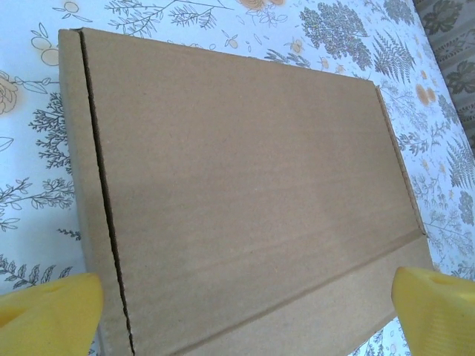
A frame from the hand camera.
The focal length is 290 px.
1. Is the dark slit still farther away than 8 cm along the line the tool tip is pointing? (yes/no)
No
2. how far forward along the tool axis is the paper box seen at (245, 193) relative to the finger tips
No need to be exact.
Around 8 cm
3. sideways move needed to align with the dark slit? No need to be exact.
6 cm left
